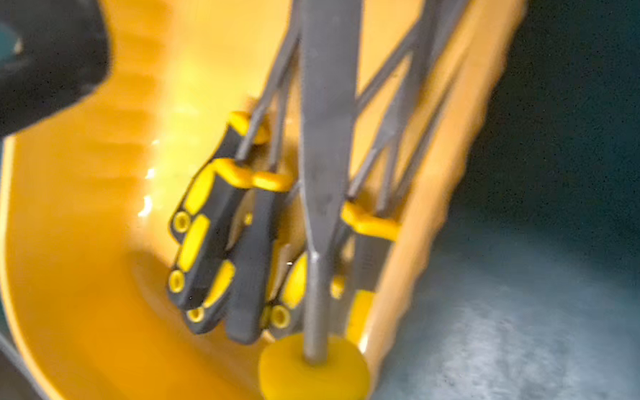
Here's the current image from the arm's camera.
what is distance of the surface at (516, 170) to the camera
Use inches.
Maybe 6.3 in.

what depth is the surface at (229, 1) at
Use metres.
Somewhere near 0.206 m.

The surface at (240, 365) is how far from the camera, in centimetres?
Somewhere near 20.7 cm.

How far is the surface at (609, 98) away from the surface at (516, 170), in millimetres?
Around 30 mm.

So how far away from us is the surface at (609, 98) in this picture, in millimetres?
Roughly 149 mm from the viewpoint.

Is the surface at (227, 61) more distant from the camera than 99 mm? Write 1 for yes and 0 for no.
1

